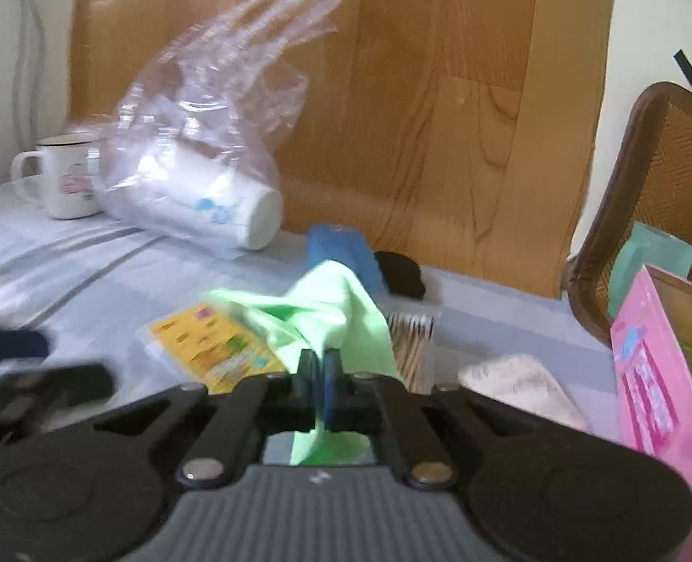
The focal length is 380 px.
Estimate the camera's range to the cream cloth at pixel (523, 385).
1: 21.2 inches
2: 8.0 inches
3: 13.0 inches
4: 34.6 inches
Answer: 2
Who is nearer to the camera, point (13, 183) or point (222, 26)?
1: point (222, 26)
2: point (13, 183)
Answer: 1
Between point (349, 67) and point (66, 92), what's closest to the camera?
1: point (349, 67)
2: point (66, 92)
Answer: 1
